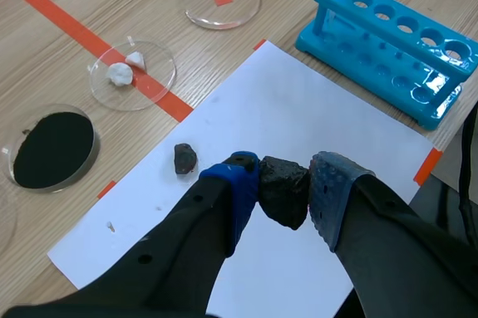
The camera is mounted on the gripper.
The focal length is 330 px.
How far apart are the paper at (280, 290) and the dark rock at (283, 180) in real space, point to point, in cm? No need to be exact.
Around 15 cm.
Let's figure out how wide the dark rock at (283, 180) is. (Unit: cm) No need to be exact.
Around 2 cm across.
